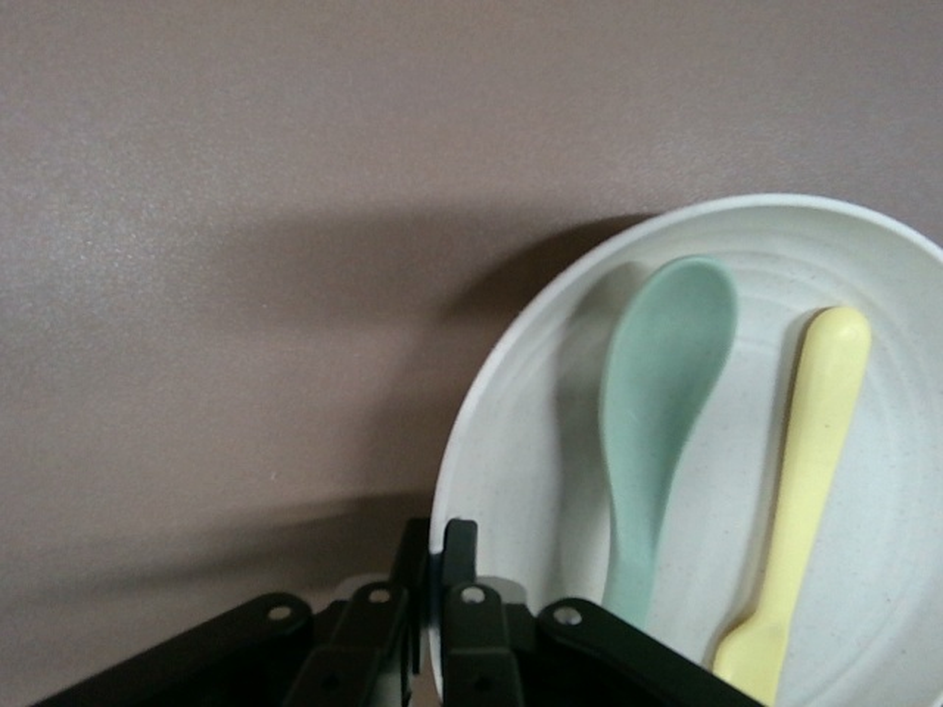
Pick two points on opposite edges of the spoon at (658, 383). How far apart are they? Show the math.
Physical size ≈ 8.3 cm
Endpoints: (610, 541), (698, 258)
Size in pixels = √((698 - 610)² + (541 - 258)²) = 296 px
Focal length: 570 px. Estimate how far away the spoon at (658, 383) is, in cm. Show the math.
Depth = focal length × physical size / size in pixels = 570 × 8.3 / 296 = 16.0 cm
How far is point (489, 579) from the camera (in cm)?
14.1
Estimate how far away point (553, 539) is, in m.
0.173
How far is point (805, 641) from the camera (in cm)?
19.5
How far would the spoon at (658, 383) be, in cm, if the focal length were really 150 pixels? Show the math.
Depth = focal length × physical size / size in pixels = 150 × 8.3 / 296 = 4.2 cm
